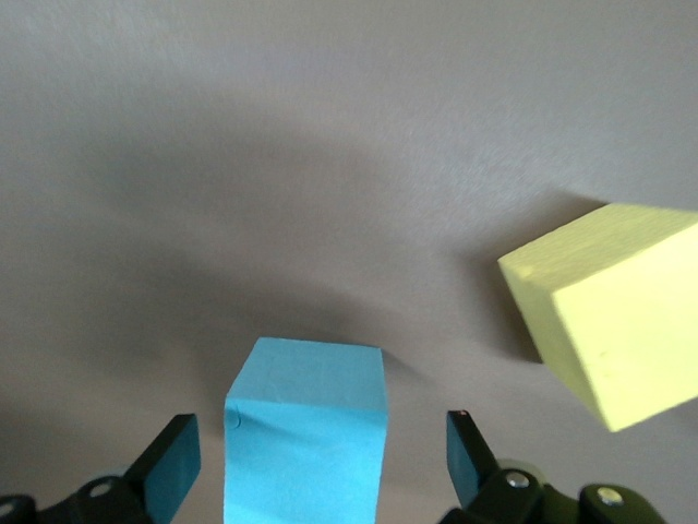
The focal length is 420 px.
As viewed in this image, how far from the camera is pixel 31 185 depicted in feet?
0.633

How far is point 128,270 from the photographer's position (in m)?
0.202

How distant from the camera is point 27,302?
206 millimetres

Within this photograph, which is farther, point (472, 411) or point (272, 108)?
point (472, 411)

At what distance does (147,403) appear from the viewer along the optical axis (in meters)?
0.217

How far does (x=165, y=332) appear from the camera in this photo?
209 millimetres

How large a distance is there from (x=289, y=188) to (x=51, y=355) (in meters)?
0.149

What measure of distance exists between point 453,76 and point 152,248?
15.8 centimetres

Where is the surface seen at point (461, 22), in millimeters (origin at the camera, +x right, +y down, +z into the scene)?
(47, -102, 177)

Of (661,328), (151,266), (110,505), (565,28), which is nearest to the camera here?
(110,505)

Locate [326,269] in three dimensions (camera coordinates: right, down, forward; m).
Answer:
(-0.012, 0.003, 0.201)

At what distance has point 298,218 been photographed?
19.6cm

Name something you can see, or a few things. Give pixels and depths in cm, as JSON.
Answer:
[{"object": "light blue foam cube", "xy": [307, 431], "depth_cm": 15.5}]

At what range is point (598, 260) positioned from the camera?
15.0 centimetres

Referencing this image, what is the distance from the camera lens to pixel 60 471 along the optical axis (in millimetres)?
226

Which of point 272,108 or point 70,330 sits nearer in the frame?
point 272,108

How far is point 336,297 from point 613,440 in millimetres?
165
